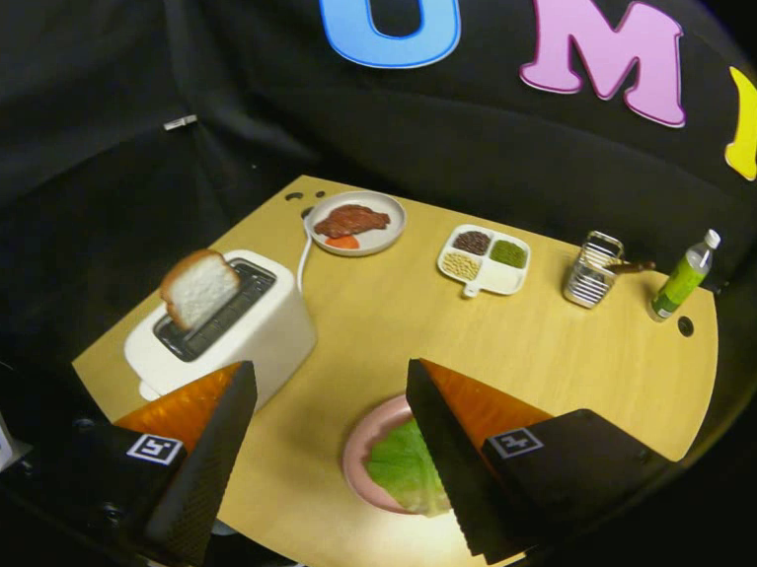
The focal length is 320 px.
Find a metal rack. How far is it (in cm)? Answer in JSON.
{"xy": [594, 270], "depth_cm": 39.7}
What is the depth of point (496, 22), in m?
0.37
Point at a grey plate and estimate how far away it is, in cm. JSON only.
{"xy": [385, 242], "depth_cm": 58.3}
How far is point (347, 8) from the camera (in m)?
0.48
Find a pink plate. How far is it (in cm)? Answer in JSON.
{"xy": [358, 451], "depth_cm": 29.9}
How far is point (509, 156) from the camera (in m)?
0.55
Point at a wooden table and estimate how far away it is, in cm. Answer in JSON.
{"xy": [580, 367], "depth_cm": 33.1}
